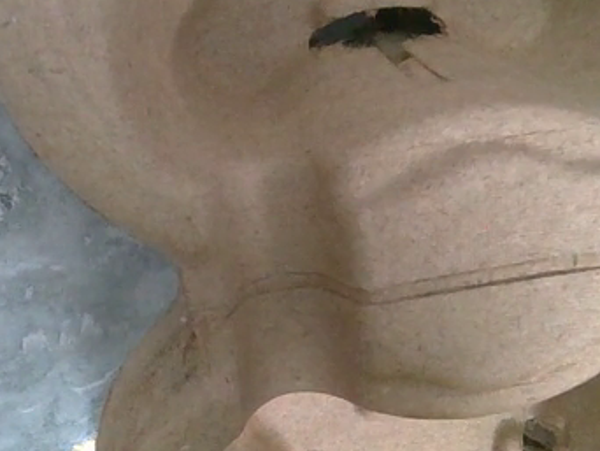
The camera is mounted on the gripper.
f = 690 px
camera to point (265, 239) longer than camera to point (62, 372)?
no

How far back from the lens is point (218, 137), in millimetres?
84 mm

What's the camera depth reading for point (306, 239), in millimetres?
82 mm

Measured from the camera, is point (537, 44) farther than point (369, 325)?
yes

Find the depth of point (446, 155). Answer in millimetres.
81 mm

